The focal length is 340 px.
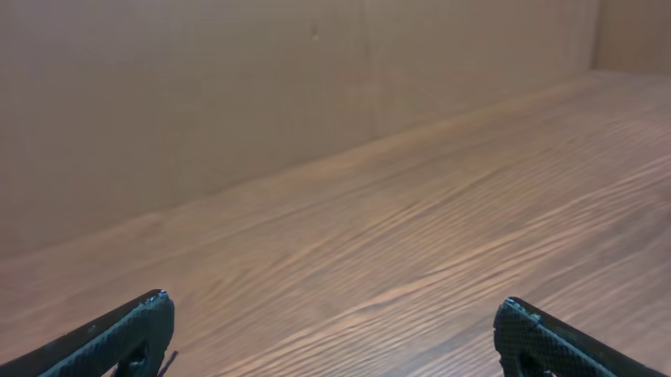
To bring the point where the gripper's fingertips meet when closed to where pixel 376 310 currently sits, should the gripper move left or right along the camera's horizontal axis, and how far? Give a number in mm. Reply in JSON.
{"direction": "right", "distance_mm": 39}

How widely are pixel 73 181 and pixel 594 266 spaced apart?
67.5 cm

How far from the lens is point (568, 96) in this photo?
2.455 feet

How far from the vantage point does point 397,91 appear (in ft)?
2.249

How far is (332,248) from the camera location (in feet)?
1.345

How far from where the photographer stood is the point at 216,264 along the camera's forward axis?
1.377ft

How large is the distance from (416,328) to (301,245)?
0.591 ft

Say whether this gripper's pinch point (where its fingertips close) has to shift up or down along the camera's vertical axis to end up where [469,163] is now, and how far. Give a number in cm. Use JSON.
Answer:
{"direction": "up", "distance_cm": 7.5}

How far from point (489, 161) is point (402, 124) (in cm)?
22.8

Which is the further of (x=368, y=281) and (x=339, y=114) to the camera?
(x=339, y=114)

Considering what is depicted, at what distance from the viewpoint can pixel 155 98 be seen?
512 millimetres

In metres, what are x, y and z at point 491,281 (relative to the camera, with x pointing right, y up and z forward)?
(0.149, -0.088, 0.326)

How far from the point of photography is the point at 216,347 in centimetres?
30.9

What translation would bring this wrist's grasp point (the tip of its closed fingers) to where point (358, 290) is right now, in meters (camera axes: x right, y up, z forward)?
(0.023, -0.068, 0.247)

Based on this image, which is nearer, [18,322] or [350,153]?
[18,322]

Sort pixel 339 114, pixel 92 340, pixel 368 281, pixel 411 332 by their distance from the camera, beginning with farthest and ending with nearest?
1. pixel 339 114
2. pixel 368 281
3. pixel 411 332
4. pixel 92 340

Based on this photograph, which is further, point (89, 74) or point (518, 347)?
point (89, 74)

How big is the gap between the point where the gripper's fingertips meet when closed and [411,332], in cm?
22.3

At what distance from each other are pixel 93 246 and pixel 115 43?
0.296 metres

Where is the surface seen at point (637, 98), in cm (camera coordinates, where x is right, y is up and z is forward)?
(60.5, 18.2, 67.6)

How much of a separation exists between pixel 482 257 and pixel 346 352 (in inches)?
6.90

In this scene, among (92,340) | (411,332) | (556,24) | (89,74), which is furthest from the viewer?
(556,24)

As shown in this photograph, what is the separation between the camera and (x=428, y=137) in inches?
26.41

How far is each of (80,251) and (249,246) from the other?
27.4 cm

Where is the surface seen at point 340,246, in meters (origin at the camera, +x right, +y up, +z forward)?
(0.004, -0.069, 0.410)

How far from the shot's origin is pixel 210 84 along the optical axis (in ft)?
1.757

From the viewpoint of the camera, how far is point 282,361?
0.935 ft
